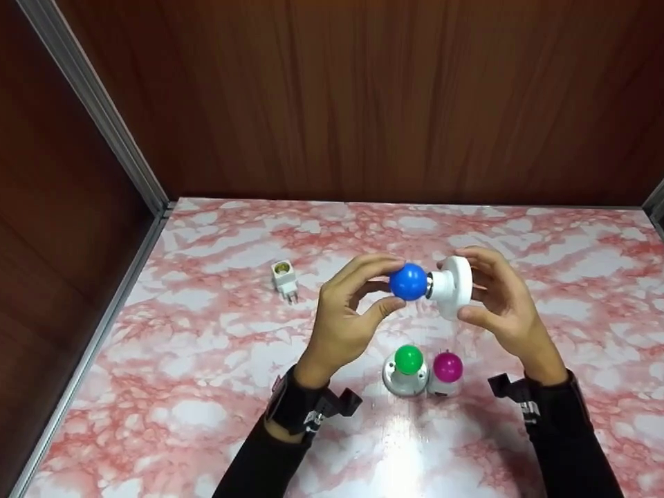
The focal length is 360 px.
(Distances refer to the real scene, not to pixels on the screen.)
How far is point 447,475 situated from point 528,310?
0.283 meters

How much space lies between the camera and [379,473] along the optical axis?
20.19 inches

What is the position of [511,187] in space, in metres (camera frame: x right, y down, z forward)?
(0.421, -0.143, 0.819)

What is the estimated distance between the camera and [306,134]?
77.2cm

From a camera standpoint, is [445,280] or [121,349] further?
[121,349]

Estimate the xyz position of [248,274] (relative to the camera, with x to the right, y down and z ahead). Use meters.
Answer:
(-0.168, 0.052, 0.756)

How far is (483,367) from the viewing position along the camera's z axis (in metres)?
0.592

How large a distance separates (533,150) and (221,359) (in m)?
0.745

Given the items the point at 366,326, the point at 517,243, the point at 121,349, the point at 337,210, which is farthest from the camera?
the point at 337,210

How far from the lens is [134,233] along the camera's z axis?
0.883 meters

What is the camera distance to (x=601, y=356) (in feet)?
1.927

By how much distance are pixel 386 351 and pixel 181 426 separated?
33.9 centimetres

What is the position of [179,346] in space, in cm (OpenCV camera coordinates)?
(-26.5, 17.1, 66.4)

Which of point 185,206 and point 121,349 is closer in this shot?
point 121,349

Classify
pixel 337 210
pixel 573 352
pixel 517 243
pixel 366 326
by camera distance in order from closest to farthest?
1. pixel 366 326
2. pixel 573 352
3. pixel 517 243
4. pixel 337 210

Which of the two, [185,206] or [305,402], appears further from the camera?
[185,206]

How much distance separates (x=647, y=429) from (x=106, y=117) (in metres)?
1.072

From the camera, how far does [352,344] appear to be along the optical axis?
39.0cm

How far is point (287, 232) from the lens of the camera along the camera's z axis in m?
0.818

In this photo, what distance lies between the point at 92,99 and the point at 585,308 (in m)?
0.994

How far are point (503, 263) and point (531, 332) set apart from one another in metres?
0.080

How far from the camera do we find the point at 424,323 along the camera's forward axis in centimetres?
65.7

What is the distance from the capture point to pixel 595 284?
67.8cm
